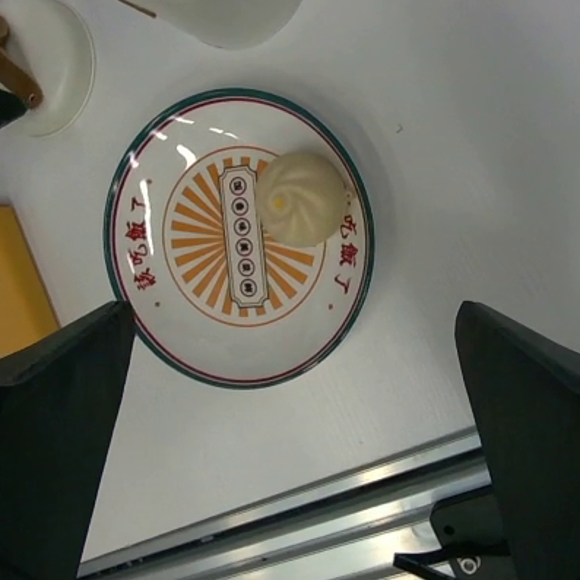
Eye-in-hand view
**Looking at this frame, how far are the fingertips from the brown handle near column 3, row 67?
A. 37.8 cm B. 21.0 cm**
A.

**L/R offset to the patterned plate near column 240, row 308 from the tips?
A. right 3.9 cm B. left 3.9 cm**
B.

